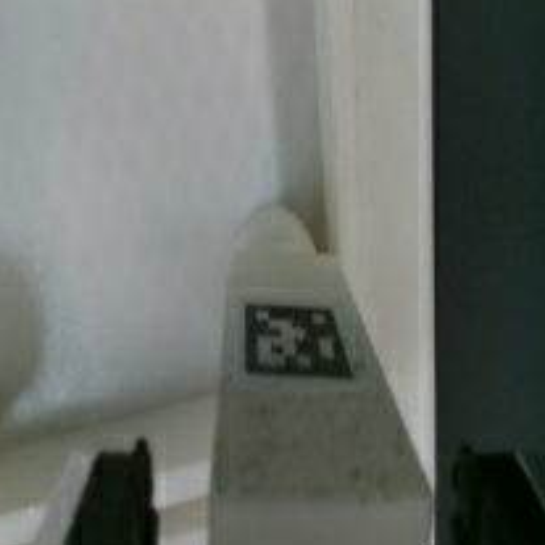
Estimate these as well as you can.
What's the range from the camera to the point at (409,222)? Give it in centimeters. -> 11.7 centimeters
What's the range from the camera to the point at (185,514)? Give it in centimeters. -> 13.0 centimeters
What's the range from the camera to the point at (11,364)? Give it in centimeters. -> 14.3 centimeters
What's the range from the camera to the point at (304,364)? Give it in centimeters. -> 8.1 centimeters
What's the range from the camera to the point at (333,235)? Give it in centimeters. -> 12.7 centimeters
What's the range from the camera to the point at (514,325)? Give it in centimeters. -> 15.6 centimeters
